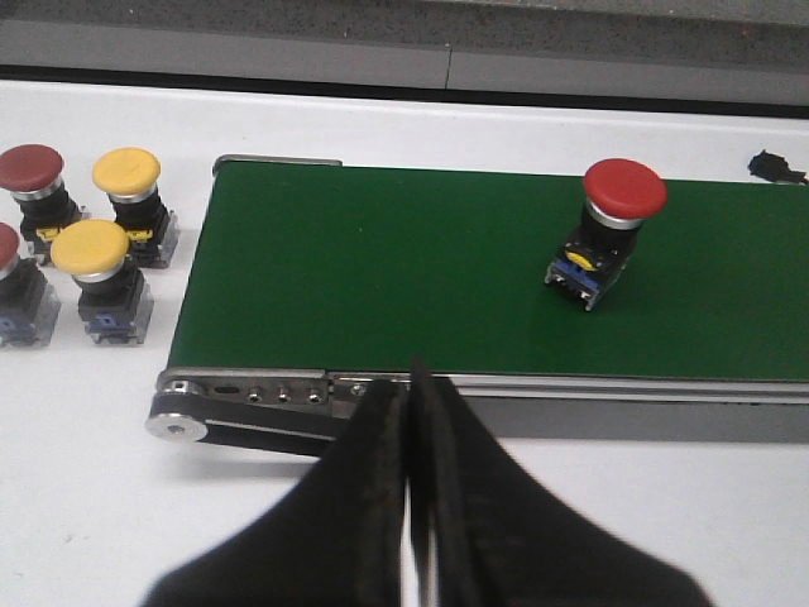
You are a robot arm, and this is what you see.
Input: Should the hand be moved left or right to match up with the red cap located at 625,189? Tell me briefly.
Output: Right!
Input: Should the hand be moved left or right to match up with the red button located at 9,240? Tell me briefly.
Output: Left!
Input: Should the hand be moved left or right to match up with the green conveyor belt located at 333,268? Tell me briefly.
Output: Left!
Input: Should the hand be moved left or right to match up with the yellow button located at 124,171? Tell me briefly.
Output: Left!
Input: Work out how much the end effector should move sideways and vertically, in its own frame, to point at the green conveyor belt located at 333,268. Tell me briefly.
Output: Move the gripper 3.7 cm left and 4.5 cm down.
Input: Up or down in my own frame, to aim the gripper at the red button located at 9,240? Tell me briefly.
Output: Move down.
